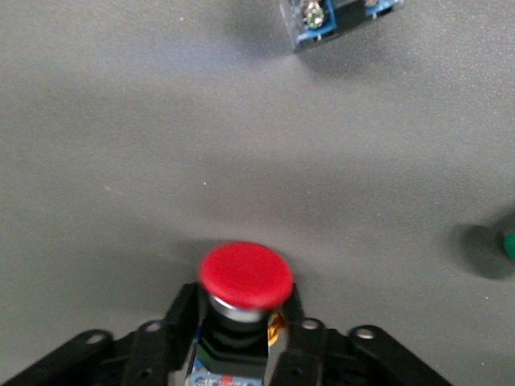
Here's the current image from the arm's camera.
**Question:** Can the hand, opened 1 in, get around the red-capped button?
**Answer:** No.

